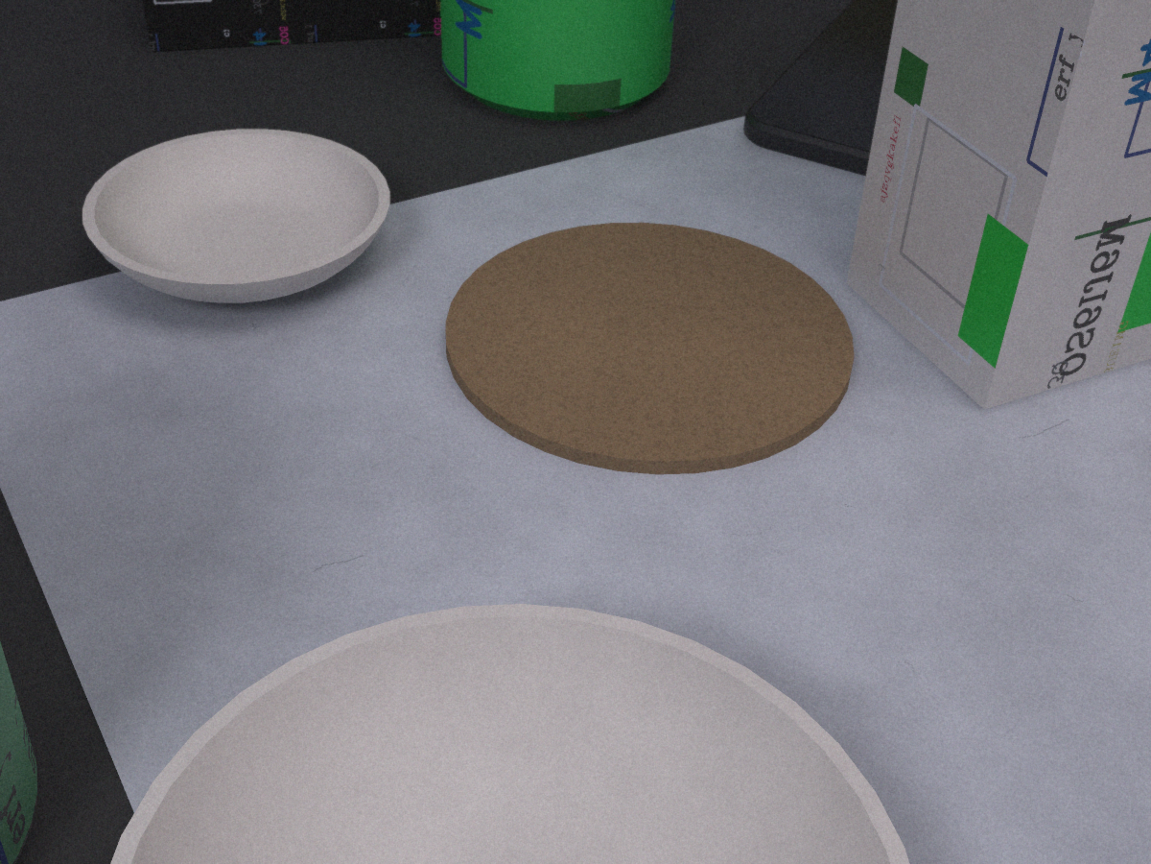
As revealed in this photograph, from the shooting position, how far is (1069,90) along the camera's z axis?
309 millimetres

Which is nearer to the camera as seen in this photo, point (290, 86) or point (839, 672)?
point (839, 672)

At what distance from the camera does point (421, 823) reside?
0.26 meters

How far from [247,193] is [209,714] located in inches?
7.31

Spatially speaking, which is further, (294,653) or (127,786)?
(294,653)

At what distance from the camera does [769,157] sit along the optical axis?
458mm

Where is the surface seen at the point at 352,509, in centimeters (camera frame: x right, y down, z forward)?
(-4.9, 1.7, 32.7)

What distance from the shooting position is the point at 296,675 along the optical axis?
24.9 centimetres

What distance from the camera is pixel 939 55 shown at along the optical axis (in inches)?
13.55

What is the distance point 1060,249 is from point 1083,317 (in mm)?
27

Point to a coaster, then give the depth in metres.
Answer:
(648, 348), 0.372 metres

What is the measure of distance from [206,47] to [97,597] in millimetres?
259

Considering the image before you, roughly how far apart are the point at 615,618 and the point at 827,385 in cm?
12.3

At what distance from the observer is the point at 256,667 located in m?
0.29

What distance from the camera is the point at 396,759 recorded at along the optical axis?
259 millimetres

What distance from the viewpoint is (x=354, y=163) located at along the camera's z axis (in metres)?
0.41

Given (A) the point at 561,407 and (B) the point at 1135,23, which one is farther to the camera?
(A) the point at 561,407

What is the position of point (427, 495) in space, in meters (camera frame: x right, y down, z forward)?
(-0.033, 0.014, 0.332)
